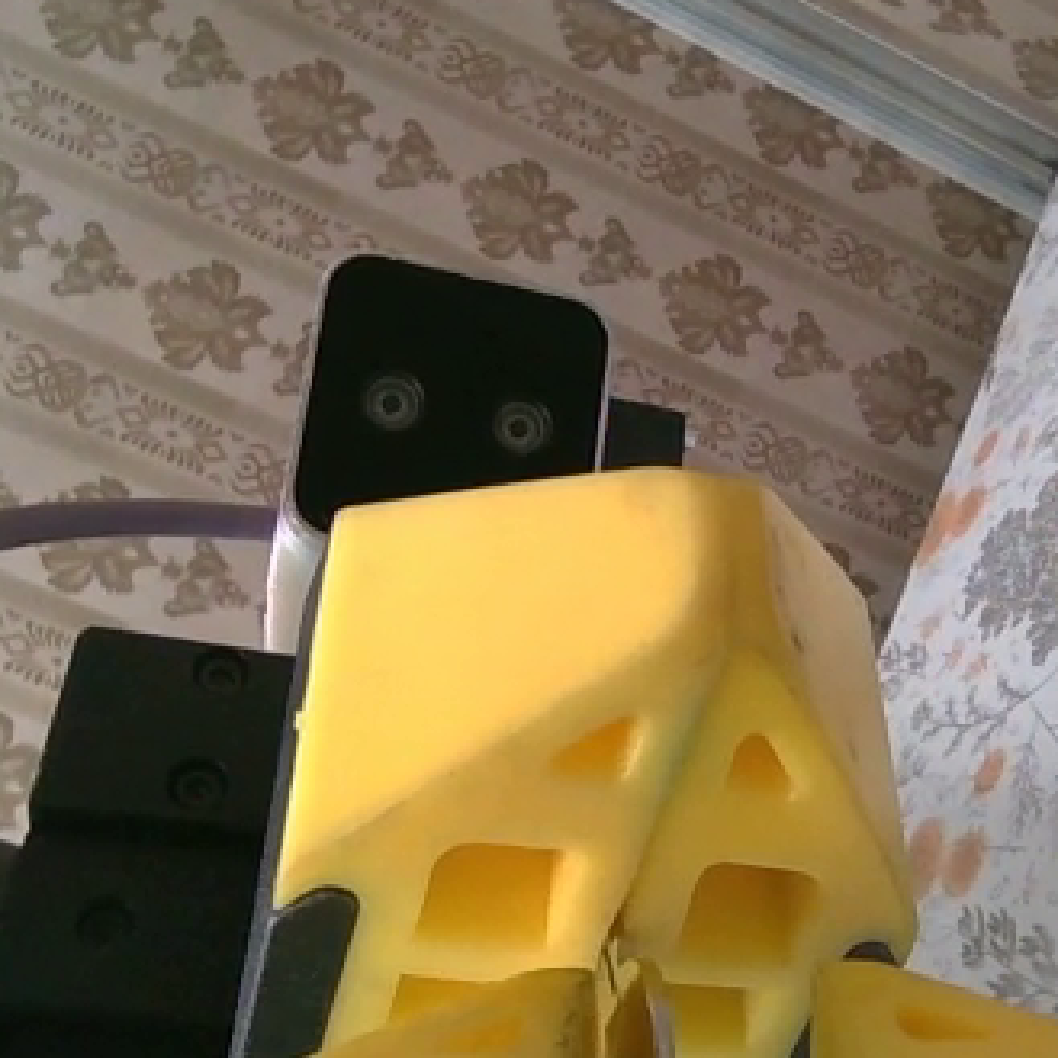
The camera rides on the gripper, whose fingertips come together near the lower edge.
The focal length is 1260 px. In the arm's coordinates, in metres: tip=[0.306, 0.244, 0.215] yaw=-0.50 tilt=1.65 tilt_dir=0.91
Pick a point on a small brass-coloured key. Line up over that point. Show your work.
Small brass-coloured key: pixel (631, 1043)
Spot straight below the gripper: (707, 1021)
Error right in the image ≈ -0.004 m
Error up in the image ≈ -0.001 m
Image right, in the arm's axes = (cos(yaw), sin(yaw)) = (cos(-0.50), sin(-0.50)) = (0.878, -0.479)
Image up, in the arm's axes = (-sin(yaw), cos(yaw)) = (0.479, 0.878)
Move = error right × image right + error up × image up = -0.004 × (0.878, -0.479) + (-0.001) × (0.479, 0.878) = (-0.004, 0.001) m
Goal = tip + move = (0.306, 0.244) + (-0.004, 0.001) = (0.302, 0.245) m
Length of the move = √((-0.004)² + 0.001²) = 0.004 m
Lined up before the move (within 0.02 m)? 0.004 < 0.02, so yes
